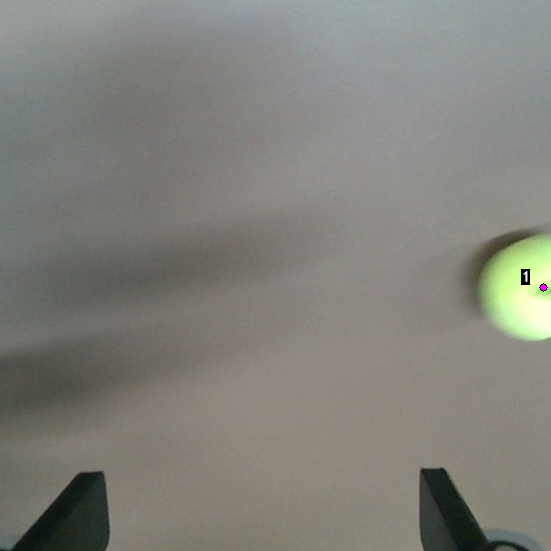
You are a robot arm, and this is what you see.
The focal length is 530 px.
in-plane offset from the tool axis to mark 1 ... right 16 cm, up 4 cm
